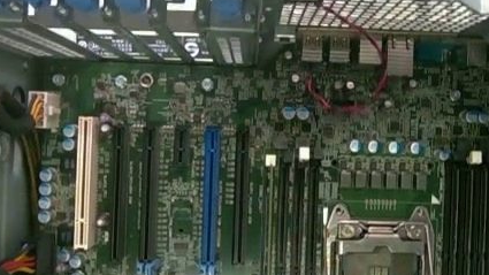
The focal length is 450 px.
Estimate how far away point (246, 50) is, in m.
0.25
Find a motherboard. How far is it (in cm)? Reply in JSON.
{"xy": [200, 185], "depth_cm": 30.9}
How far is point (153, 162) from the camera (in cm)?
30.1
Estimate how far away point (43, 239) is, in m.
0.29
